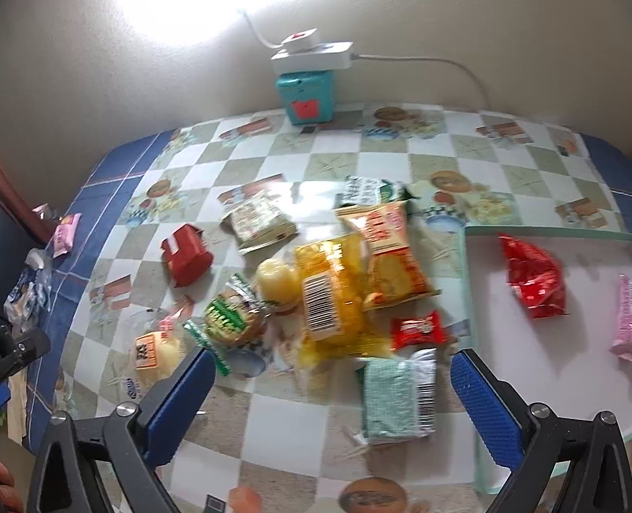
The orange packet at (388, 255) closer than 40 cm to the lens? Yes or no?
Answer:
Yes
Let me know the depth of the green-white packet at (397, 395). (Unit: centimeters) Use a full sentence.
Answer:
The z-distance from the camera to the green-white packet at (397, 395) is 17 cm.
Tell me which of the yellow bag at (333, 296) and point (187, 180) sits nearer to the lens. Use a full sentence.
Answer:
Of the yellow bag at (333, 296) and point (187, 180), the one in front from the camera's view is the yellow bag at (333, 296).
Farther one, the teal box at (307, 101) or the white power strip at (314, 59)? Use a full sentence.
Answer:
When the teal box at (307, 101) and the white power strip at (314, 59) are compared by camera distance, the farther is the teal box.
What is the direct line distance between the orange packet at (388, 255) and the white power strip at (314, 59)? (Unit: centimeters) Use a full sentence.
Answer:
distance from the orange packet at (388, 255) to the white power strip at (314, 59) is roughly 30 cm
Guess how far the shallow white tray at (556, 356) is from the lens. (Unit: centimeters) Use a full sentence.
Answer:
Judging by eye, the shallow white tray at (556, 356) is 18 cm from the camera.
